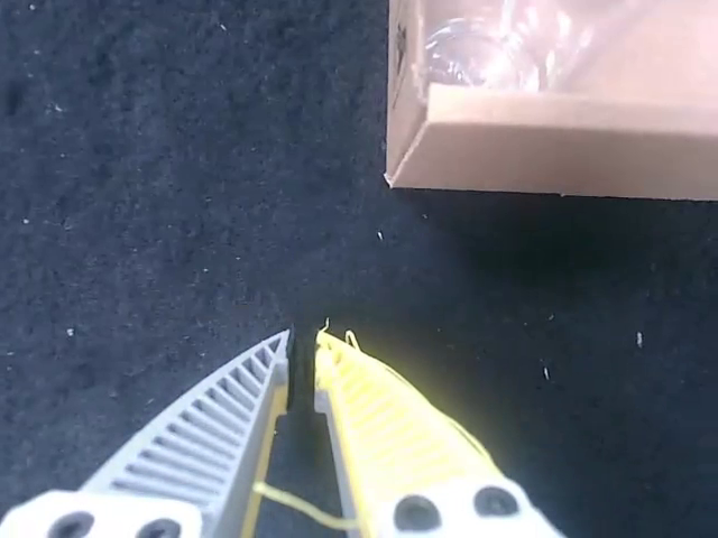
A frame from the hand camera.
<question>How far is the spot at pixel (x=524, y=311) from where the picture was taken in centimetres?</question>
<answer>About 15.2 cm</answer>
<question>Tell me the distance from the viewpoint to the spot at pixel (x=28, y=407). Report lengths in centimetres.</question>
<answer>About 14.4 cm</answer>
<question>What's the distance from my viewpoint to the spot at pixel (x=65, y=167) in centimetres?</question>
<answer>About 15.3 cm</answer>
<question>the camera and the spot at pixel (x=255, y=313) more than 7.1 cm apart?</question>
<answer>Yes</answer>
<question>the depth at the spot at pixel (x=467, y=306) in centimetres?</question>
<answer>About 15.1 cm</answer>
